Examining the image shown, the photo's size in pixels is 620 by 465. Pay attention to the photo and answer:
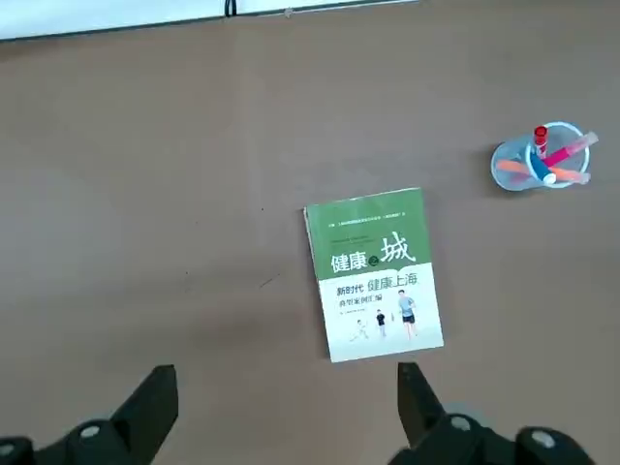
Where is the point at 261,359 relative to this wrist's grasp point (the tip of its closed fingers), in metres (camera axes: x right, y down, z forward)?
(-0.072, 0.147, 0.443)

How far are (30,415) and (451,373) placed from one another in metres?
0.676

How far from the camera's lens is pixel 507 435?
2.011 ft

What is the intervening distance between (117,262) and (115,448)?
1.855 ft

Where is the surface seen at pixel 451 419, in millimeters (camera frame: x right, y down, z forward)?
(37, 49, 98)

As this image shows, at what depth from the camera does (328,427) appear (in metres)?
0.604

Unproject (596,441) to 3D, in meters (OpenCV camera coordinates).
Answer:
(0.471, 0.343, 0.618)

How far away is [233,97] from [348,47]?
0.198 metres

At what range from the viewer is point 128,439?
0.105 meters

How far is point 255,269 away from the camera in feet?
1.955

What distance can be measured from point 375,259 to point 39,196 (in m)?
0.531

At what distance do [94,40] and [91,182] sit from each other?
22.2cm

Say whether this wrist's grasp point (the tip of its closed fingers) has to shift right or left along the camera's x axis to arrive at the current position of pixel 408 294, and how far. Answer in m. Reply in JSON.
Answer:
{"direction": "right", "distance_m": 0.154}

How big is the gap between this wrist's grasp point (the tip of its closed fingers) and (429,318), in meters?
0.456

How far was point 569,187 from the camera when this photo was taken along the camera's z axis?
61.1 centimetres

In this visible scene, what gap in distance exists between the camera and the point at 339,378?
60.3 centimetres

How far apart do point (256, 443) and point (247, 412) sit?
0.053 m

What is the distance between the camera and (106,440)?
92 millimetres

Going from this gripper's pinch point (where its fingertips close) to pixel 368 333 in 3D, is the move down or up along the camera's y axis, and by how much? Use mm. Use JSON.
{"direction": "down", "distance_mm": 95}

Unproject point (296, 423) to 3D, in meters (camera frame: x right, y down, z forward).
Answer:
(-0.023, 0.306, 0.602)

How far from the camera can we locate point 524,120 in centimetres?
60.6

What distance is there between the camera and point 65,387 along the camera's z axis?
1.936ft
